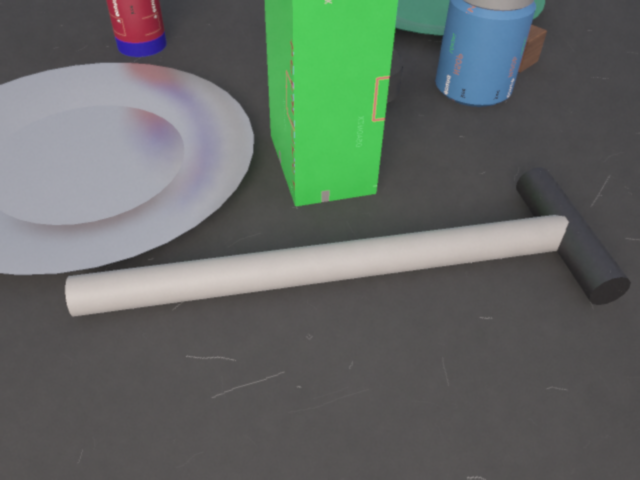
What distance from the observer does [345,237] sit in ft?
1.38

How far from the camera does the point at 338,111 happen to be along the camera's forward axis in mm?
393

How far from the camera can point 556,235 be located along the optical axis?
0.40 metres

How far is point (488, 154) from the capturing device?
494 mm

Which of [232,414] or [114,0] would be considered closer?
[232,414]

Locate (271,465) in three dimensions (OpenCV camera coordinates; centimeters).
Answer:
(-2.5, 11.5, 30.3)

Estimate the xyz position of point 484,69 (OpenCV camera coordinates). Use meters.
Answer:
(0.142, -0.147, 0.512)

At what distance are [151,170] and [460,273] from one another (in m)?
0.25

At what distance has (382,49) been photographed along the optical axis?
369 millimetres

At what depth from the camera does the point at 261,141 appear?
500 mm

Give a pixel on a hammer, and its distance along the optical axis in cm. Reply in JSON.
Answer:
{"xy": [370, 259], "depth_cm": 37.7}

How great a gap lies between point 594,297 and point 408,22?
391 mm

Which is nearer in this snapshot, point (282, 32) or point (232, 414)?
point (232, 414)

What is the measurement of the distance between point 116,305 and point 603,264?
30.1 centimetres

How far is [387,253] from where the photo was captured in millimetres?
379

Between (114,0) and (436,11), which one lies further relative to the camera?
(436,11)

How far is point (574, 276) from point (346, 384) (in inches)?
6.69

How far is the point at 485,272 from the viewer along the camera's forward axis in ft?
1.31
